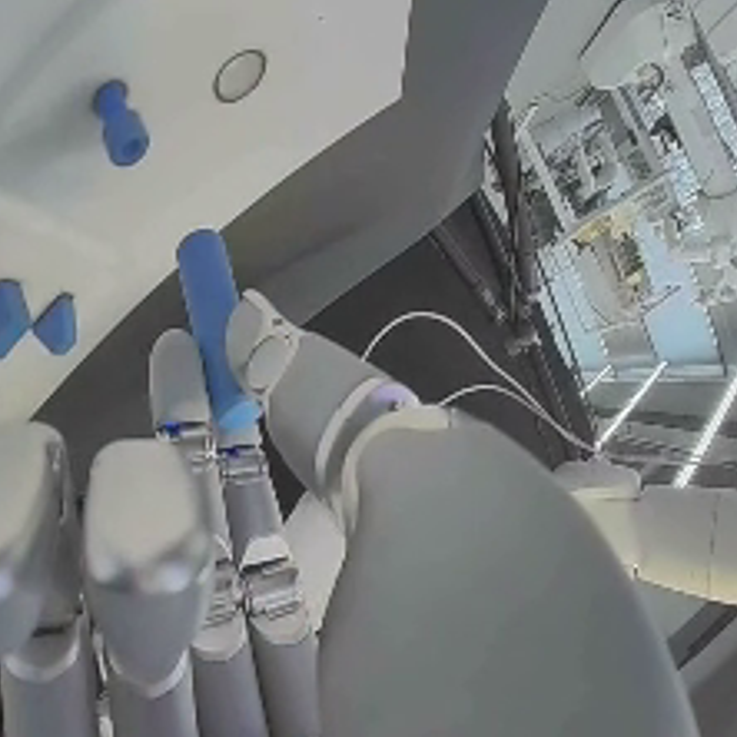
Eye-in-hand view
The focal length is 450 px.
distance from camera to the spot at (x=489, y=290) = 0.70 m
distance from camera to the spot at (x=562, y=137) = 2.94 m
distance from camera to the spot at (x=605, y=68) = 2.18 m
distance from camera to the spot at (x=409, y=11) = 0.20 m
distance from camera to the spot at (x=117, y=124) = 0.12 m
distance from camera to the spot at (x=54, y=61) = 0.10 m
